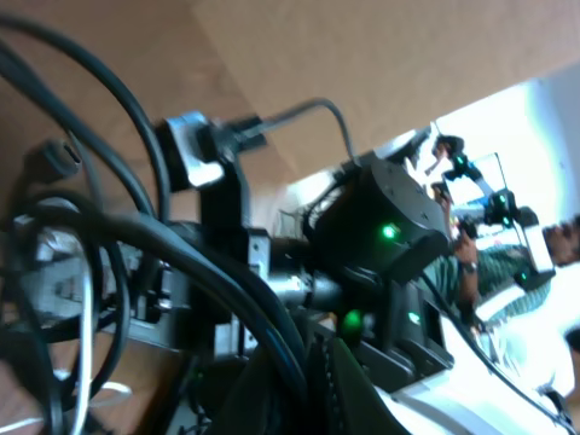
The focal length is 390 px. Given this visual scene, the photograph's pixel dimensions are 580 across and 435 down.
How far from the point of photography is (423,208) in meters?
0.23

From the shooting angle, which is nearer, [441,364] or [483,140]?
[441,364]

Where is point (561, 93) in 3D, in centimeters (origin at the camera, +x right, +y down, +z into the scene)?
(210.3, -96.0, 297.3)

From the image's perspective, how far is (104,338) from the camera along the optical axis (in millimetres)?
351

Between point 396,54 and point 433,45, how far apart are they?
0.06 metres

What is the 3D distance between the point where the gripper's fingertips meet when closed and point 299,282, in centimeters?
14.9

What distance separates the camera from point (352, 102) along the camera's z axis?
774mm

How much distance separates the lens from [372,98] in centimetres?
76.3

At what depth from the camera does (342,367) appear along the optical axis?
74 millimetres

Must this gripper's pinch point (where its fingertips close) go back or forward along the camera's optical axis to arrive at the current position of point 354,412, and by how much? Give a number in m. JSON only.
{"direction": "back", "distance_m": 0.035}

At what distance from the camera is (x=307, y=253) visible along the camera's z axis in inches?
10.04

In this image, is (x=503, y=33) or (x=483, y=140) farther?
(x=483, y=140)

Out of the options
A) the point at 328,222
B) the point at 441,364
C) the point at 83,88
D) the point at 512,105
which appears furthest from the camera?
the point at 512,105

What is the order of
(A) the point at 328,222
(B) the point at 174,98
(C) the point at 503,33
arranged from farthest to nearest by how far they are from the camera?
(C) the point at 503,33 → (B) the point at 174,98 → (A) the point at 328,222

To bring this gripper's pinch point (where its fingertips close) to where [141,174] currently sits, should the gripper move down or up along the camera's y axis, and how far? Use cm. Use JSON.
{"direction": "up", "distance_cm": 8.5}

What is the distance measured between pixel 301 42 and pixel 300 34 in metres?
0.01

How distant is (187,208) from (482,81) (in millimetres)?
578

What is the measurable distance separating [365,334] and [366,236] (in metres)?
0.08

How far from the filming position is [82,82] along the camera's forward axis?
1.436 ft

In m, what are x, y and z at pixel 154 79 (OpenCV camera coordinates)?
(-0.192, -0.195, 0.556)

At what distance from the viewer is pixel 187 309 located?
0.20m

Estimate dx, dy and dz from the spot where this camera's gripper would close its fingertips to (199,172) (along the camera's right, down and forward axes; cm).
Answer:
(-5.0, -5.9, 12.2)

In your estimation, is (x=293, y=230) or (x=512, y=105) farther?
(x=512, y=105)

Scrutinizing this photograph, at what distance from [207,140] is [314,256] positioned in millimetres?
97

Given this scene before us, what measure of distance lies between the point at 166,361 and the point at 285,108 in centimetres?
55.2

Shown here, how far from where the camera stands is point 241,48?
0.74m

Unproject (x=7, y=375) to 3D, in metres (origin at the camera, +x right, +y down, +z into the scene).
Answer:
(-0.205, 0.114, 0.286)
